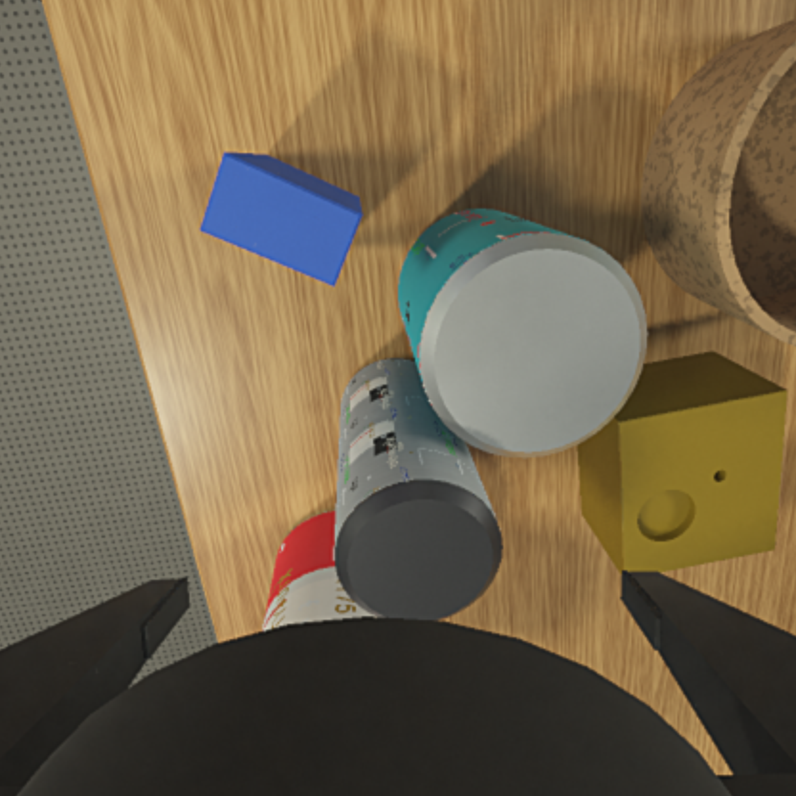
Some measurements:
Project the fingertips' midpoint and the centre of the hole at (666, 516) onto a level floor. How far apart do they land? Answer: Approximately 15 cm
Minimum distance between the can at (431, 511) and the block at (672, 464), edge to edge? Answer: Approximately 7 cm
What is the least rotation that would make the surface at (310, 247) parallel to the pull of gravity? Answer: Approximately 90°
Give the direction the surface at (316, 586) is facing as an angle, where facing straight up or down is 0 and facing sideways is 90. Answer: Approximately 90°
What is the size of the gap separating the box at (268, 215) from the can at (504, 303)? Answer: Approximately 3 cm
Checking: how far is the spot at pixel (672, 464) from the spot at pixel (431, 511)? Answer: Approximately 14 cm
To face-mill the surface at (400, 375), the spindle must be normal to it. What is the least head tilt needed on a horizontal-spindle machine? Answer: Approximately 0°
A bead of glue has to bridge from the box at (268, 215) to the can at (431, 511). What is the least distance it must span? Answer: Approximately 5 cm
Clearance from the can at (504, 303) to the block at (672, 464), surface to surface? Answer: Approximately 3 cm
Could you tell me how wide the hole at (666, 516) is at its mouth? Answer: Approximately 3 cm
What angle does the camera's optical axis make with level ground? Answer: Approximately 69°
